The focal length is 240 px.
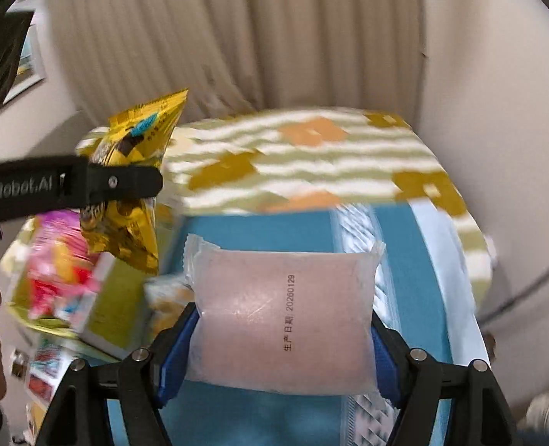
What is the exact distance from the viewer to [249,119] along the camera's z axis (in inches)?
41.59

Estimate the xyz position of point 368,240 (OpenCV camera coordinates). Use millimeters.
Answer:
(133, 23, 318)

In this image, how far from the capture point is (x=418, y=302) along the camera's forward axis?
0.24 meters

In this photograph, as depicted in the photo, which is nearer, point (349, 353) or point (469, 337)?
point (349, 353)

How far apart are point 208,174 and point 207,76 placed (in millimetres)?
675

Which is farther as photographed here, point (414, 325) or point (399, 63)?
point (399, 63)

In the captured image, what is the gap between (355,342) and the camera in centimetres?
9.2

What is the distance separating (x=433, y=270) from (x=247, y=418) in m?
0.29

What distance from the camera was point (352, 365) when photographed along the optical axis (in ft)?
0.29

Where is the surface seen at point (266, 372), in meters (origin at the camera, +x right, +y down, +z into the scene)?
(-0.004, 0.066, 0.090)

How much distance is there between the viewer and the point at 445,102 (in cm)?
75.9

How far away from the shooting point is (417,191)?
0.60 metres

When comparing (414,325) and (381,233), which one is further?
(381,233)

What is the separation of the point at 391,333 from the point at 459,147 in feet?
3.36

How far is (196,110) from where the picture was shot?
3.945 feet

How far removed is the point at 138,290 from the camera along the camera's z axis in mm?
244

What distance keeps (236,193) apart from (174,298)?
498mm
